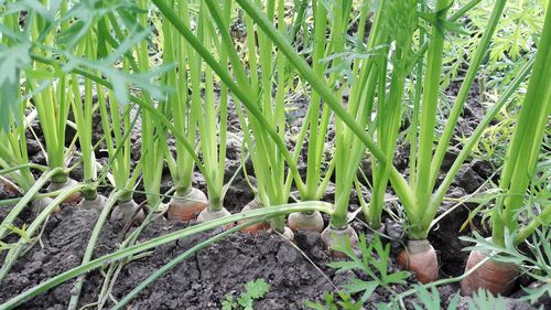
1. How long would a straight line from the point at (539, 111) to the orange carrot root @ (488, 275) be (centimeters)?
about 13.6cm
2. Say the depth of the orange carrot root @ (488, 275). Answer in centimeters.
about 73.2cm
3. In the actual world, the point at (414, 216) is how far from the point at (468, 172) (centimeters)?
about 14.4cm
